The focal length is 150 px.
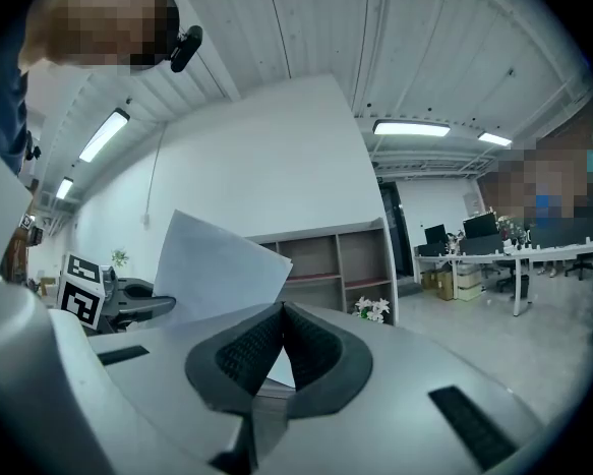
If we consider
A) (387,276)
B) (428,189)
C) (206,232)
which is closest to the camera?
(206,232)

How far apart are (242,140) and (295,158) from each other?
1.596 ft

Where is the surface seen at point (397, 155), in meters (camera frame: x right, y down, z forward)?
(1.993, -1.576, 2.493)

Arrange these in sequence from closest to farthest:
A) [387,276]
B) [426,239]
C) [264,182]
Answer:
[387,276]
[264,182]
[426,239]

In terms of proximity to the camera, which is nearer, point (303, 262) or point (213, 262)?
point (213, 262)

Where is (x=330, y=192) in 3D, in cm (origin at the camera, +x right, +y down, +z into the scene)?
(21.3, -28.0, 93.4)

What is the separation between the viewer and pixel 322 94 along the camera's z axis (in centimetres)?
104.3

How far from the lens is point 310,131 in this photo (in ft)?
3.289

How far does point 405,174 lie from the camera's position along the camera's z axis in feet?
10.643

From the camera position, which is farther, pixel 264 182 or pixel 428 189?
pixel 428 189

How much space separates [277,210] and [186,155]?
3.552 ft

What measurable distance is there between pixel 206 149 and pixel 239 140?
32.3cm

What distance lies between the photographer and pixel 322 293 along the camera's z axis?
87.0 centimetres

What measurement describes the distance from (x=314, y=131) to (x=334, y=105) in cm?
36.1

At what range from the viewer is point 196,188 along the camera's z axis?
105.1 centimetres

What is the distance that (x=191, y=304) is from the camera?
0.736ft

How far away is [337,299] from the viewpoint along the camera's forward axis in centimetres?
85.7

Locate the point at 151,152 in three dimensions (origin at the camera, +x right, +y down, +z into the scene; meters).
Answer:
(-1.708, -0.992, 1.210)

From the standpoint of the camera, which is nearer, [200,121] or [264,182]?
[264,182]

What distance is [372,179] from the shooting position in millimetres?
915

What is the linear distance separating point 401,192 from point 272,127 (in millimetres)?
3921

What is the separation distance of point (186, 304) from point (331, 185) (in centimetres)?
94.1

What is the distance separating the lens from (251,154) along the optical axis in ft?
3.378
